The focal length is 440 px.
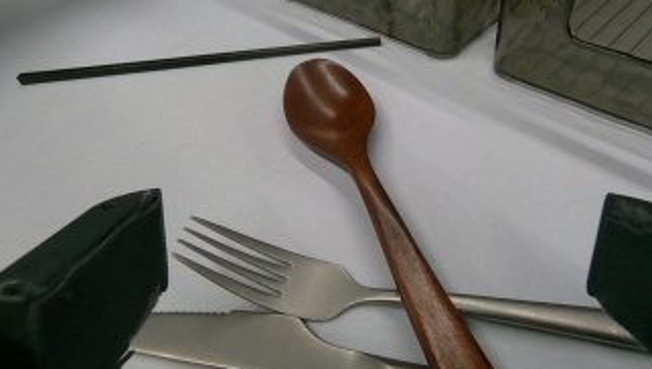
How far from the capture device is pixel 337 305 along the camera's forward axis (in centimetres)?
15.1

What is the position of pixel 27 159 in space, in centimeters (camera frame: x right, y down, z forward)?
(-16.2, -1.4, 23.9)

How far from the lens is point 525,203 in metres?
0.167

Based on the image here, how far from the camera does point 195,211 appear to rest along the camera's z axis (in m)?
0.193

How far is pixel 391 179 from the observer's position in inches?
7.33

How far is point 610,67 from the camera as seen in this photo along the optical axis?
0.582ft

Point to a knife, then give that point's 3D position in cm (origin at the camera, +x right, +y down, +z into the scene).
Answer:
(237,343), at (-2.9, 5.3, 14.8)

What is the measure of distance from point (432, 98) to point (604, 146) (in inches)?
3.05

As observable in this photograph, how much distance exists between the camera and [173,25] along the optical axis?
0.316 m

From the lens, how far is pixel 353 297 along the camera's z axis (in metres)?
0.152

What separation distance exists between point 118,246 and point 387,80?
18.4cm

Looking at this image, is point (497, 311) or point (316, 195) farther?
point (316, 195)

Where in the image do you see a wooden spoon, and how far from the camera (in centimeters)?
(333, 110), 19.4 centimeters

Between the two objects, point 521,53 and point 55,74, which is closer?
point 521,53

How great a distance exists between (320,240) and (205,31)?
19.9 centimetres

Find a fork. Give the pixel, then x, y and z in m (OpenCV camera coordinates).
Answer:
(308,286), at (-0.006, 0.036, 0.158)

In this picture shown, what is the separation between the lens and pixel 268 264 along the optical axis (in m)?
0.167

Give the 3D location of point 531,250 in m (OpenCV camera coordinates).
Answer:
(0.072, 0.023, 0.153)

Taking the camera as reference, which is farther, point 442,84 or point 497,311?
point 442,84

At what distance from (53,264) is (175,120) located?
0.614ft
